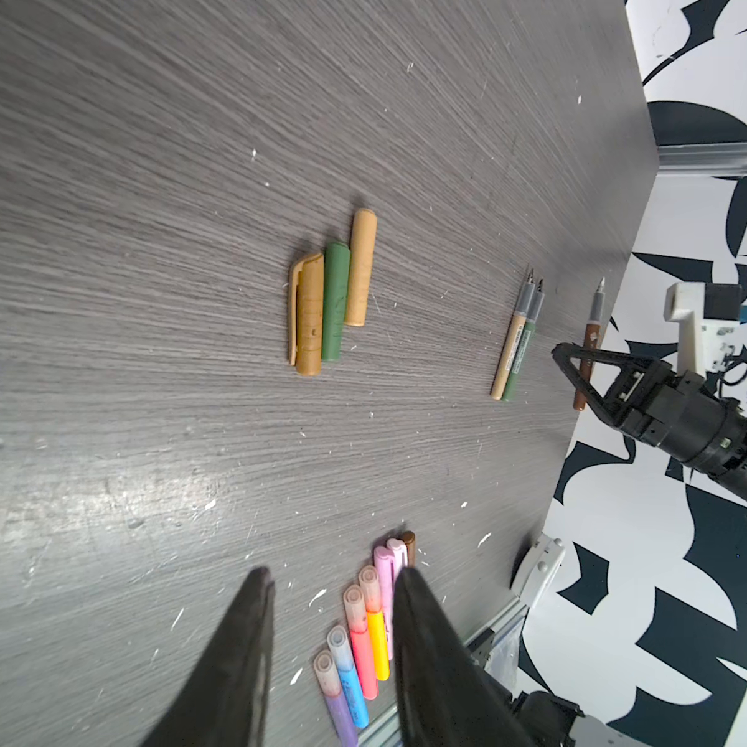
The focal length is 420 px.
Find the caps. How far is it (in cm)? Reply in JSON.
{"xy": [335, 300], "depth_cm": 21.7}
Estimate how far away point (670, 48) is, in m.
0.503
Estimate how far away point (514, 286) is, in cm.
39.8
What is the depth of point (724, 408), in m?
0.357
